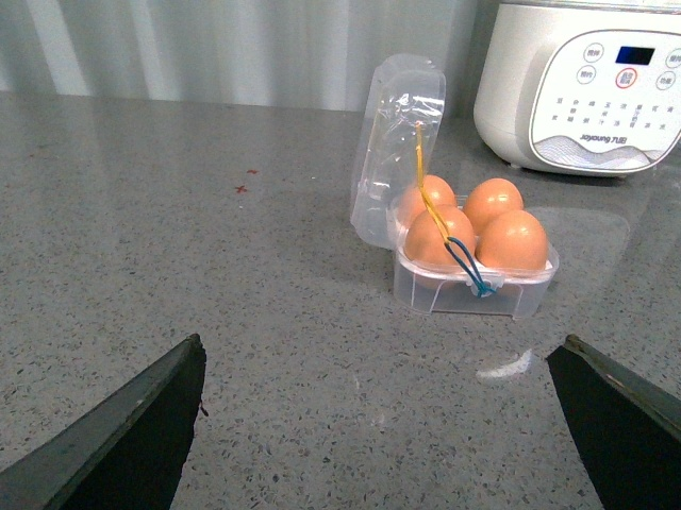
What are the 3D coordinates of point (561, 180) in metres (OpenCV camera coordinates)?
(0.248, -0.091, 0.471)

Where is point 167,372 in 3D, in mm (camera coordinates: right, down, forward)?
(-34, 22, 83)

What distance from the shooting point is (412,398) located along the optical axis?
8.13 inches

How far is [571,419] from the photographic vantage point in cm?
9.3

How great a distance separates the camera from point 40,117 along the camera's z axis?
0.585 metres

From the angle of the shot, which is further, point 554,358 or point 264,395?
point 264,395

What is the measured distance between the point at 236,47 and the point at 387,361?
1.986 ft

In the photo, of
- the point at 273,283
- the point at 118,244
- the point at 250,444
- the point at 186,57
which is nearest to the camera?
the point at 250,444

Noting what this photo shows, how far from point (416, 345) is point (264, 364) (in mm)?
84

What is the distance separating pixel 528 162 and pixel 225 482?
43.7 centimetres

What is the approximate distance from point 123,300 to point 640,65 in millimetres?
473

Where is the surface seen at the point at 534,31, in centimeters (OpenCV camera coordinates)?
(19.0, -22.5, 41.0)

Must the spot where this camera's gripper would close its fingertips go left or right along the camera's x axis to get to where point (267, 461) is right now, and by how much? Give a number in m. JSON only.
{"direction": "left", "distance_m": 0.039}

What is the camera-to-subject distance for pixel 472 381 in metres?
0.218

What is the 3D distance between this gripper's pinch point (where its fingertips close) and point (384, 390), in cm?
11.7

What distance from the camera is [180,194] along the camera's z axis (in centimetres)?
39.0

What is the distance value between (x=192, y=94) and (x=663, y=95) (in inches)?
24.93

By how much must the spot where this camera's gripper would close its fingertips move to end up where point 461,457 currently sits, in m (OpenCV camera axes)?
(0.043, 0.063, 0.080)

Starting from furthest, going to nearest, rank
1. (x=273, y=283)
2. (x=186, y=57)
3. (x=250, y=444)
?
(x=186, y=57) > (x=273, y=283) > (x=250, y=444)

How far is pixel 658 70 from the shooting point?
0.386 metres

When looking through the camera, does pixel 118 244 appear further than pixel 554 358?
Yes

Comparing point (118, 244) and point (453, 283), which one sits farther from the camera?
point (118, 244)

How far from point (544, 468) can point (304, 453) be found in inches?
4.01

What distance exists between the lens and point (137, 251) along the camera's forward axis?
306 mm

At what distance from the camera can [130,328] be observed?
0.238 meters

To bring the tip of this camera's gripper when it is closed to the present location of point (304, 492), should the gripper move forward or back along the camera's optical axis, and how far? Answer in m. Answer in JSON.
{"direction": "forward", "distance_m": 0.065}

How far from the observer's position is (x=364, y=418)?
0.645 ft
